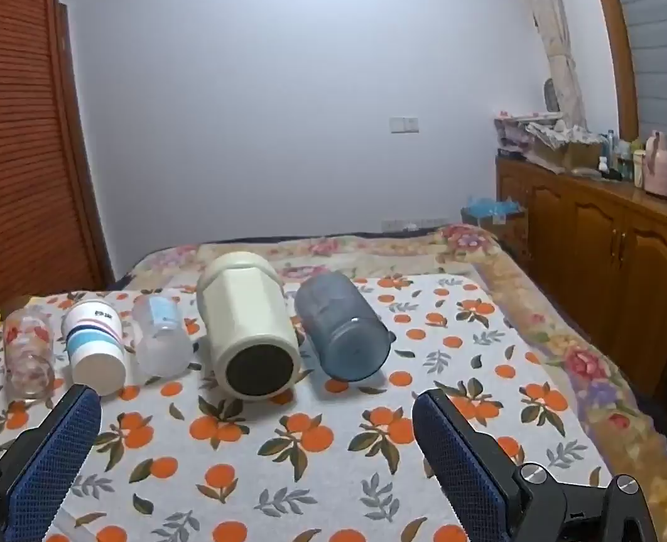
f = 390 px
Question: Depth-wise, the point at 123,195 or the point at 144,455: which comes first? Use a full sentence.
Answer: Out of the point at 123,195 and the point at 144,455, closest to the camera is the point at 144,455.

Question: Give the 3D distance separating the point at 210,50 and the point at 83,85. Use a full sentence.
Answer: In the real scene, the point at 210,50 and the point at 83,85 are separated by 0.9 m, point to point.

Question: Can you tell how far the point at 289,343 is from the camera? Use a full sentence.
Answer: The point at 289,343 is at a depth of 0.3 m.

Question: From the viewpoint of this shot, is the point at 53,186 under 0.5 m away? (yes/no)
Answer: no

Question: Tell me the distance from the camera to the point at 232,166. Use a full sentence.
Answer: The point at 232,166 has a depth from the camera of 2.1 m.

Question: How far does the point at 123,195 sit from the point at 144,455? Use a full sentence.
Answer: A string stretched from the point at 144,455 to the point at 123,195 would measure 2.3 m.

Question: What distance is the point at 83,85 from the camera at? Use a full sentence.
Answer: The range from the camera to the point at 83,85 is 1.9 m.

